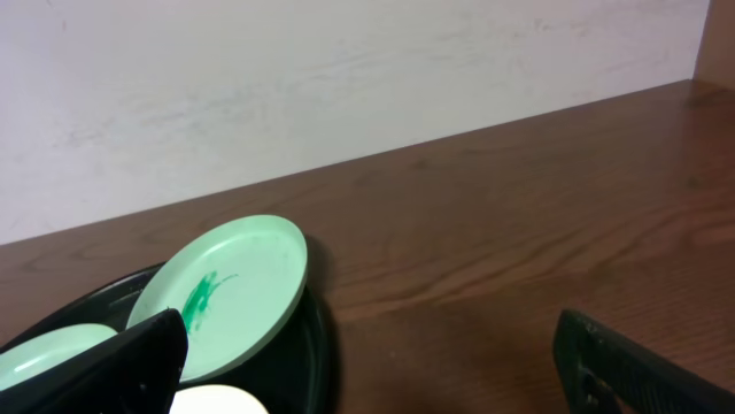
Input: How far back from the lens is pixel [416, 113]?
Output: About 581 mm.
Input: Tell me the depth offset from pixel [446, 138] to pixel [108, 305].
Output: -184 mm, approximately.
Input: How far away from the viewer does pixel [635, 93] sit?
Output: 578 mm or so.
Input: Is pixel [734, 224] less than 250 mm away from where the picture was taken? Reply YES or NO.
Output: NO
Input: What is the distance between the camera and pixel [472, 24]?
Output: Pixel [472, 24] sits about 521 mm away.
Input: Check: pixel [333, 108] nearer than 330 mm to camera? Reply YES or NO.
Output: NO
